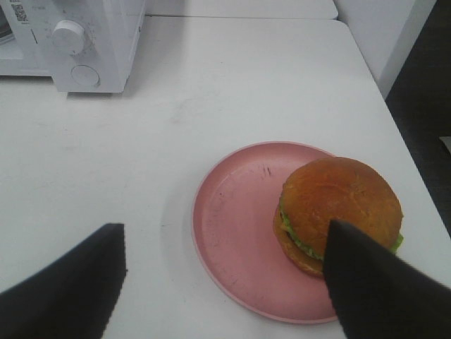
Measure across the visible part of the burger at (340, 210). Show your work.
True span ≈ 12.1 cm
Endpoints: (274, 233), (393, 193)
Span in pixels = sqrt((393 - 274)^2 + (233 - 193)^2) = 126 px
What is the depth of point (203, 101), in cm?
53.0
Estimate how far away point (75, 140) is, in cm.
47.1
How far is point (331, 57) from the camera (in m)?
0.618
